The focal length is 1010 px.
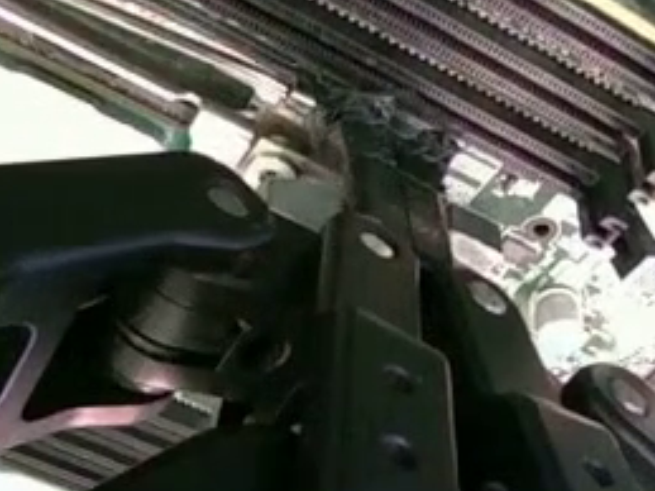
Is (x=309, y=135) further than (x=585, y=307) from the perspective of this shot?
No

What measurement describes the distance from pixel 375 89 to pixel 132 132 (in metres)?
0.04

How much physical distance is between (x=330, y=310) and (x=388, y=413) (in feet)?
0.05

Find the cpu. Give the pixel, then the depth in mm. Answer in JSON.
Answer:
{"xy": [34, 105], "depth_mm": 147}

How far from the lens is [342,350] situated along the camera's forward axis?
0.302 feet

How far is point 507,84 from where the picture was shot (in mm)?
144

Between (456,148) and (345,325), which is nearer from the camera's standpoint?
(345,325)

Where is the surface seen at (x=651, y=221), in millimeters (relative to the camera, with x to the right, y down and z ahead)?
(46, -3, 144)

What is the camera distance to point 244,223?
0.11m

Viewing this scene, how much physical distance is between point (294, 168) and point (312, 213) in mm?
22

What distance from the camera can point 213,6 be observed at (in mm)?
140

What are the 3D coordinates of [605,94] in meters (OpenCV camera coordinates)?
(0.040, -0.022, 0.145)

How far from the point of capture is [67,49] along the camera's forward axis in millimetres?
144

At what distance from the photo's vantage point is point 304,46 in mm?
144

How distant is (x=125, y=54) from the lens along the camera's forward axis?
0.479 feet

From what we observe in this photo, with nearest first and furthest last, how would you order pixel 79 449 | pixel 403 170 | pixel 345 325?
pixel 345 325
pixel 403 170
pixel 79 449

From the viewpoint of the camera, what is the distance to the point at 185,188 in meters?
0.11

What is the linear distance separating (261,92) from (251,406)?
0.201 ft
